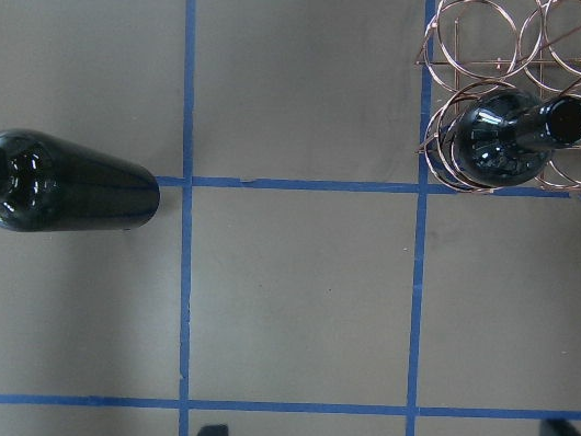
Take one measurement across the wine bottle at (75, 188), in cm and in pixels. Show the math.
Real size ≈ 6.2 cm
Edges: (75, 144), (75, 229)
Size in pixels = 229 - 144 = 85 px
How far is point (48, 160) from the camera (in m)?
0.330
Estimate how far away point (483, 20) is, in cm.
51.5
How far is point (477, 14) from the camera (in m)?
0.514
